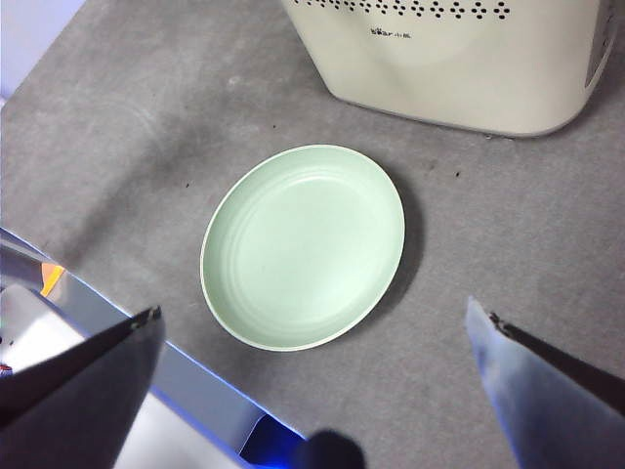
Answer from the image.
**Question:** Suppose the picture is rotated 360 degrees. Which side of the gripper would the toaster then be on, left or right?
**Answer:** right

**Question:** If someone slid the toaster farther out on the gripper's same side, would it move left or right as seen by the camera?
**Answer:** right

